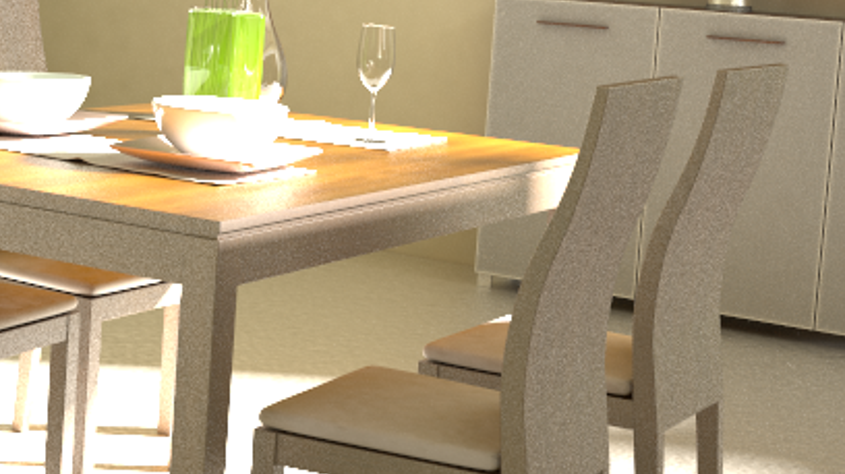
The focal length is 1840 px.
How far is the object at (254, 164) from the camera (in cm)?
314.3
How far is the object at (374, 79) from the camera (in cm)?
364.3
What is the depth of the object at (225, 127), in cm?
313.9
